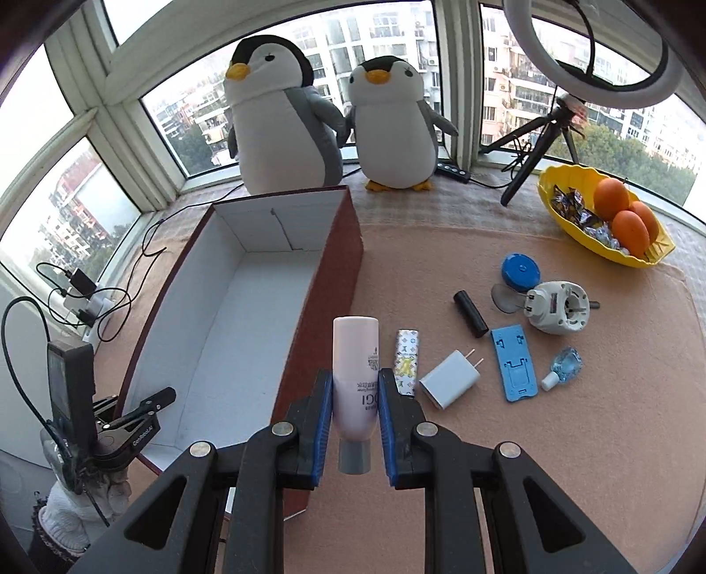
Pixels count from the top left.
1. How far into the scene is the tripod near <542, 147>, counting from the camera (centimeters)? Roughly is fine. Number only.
27
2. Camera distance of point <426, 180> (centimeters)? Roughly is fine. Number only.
39
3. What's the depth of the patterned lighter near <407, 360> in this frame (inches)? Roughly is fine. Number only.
10
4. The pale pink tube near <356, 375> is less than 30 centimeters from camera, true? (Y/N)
Y.
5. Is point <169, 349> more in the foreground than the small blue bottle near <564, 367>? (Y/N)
N.
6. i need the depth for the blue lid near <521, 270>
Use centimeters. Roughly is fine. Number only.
28
